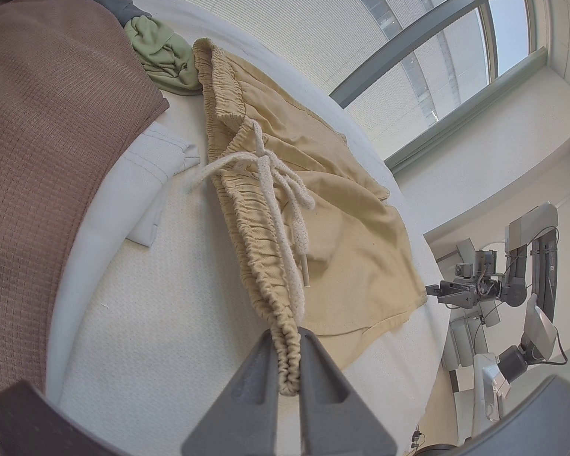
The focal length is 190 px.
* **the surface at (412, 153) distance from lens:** 159.2 centimeters
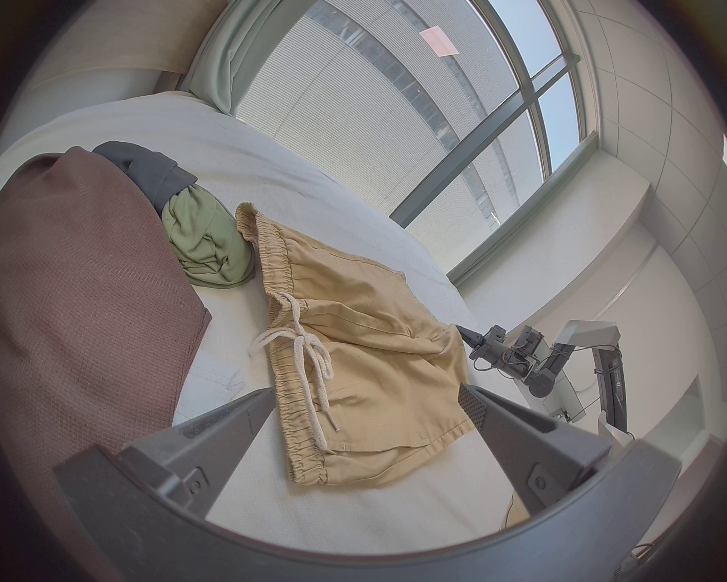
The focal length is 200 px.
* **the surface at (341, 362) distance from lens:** 20.8 centimeters
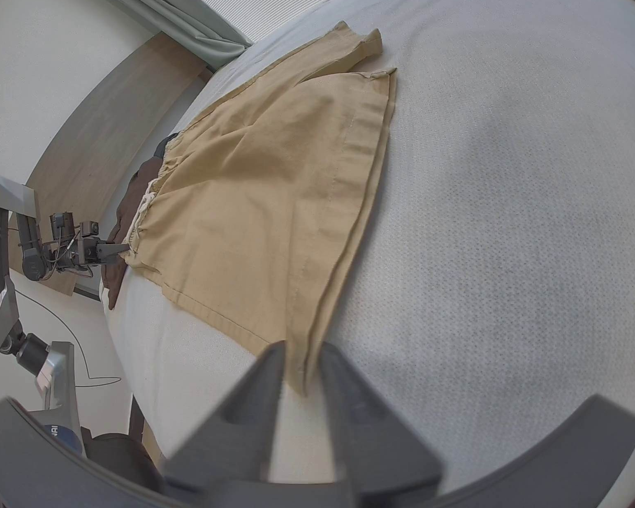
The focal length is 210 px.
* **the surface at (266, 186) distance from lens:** 17.0 centimeters
